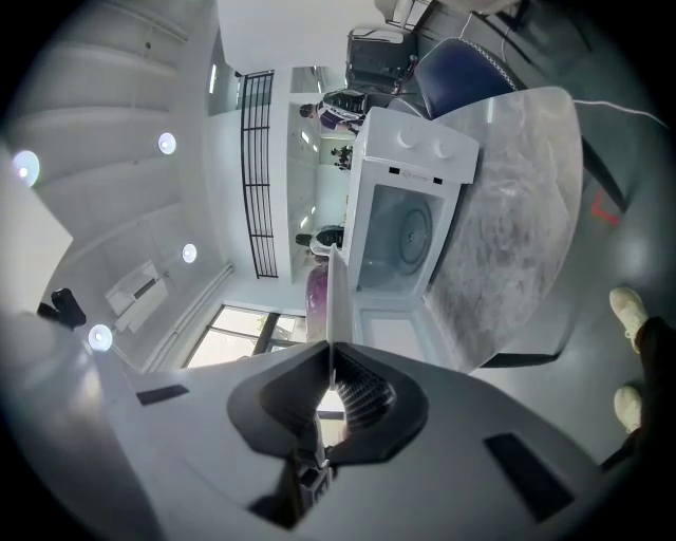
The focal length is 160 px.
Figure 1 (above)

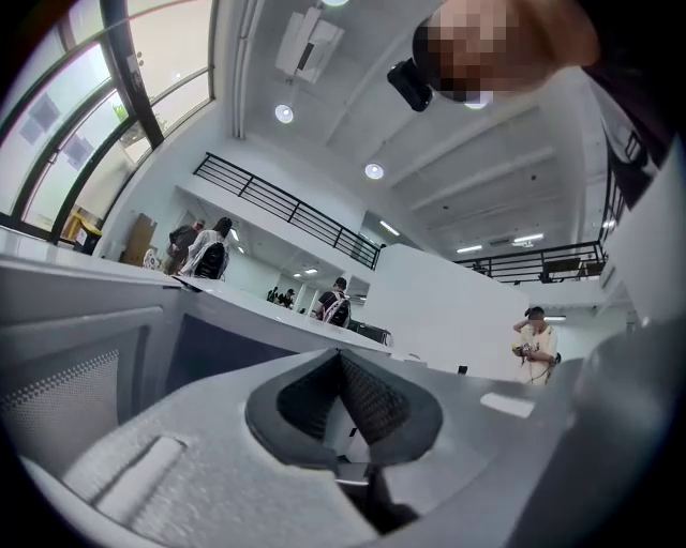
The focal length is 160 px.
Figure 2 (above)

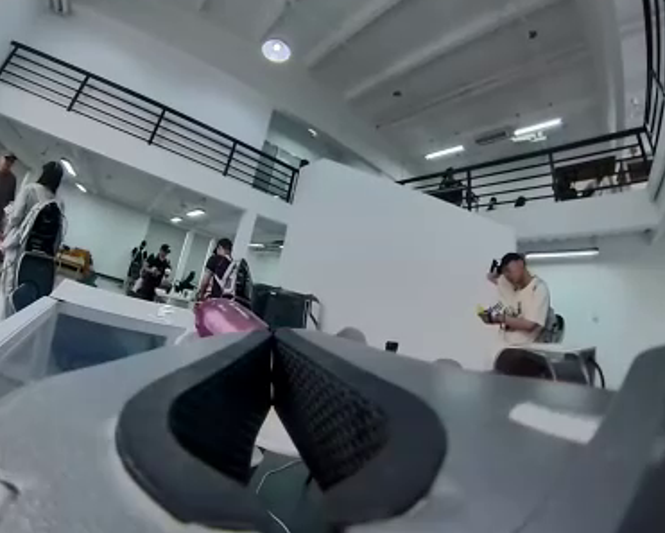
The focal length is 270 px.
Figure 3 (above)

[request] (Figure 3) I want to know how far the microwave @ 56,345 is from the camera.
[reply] Approx. 1.5 feet.
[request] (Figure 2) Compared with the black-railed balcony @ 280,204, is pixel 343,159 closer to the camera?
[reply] No.
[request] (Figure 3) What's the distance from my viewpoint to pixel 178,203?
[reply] Approx. 15.3 feet.
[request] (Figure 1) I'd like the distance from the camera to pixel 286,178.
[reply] Approx. 11.7 feet.
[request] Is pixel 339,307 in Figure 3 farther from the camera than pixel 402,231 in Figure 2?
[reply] No.
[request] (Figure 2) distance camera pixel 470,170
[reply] Approx. 11.4 feet.
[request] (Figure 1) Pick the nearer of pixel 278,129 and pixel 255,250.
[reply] Pixel 278,129.
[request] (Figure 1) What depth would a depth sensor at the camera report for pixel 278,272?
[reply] Approx. 16.8 feet.
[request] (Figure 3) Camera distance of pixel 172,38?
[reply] Approx. 10.5 feet.
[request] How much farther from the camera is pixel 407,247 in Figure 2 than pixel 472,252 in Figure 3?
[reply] 4.3 feet.
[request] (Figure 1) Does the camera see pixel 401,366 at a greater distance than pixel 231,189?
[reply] No.
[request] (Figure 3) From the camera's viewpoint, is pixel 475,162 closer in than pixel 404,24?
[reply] No.
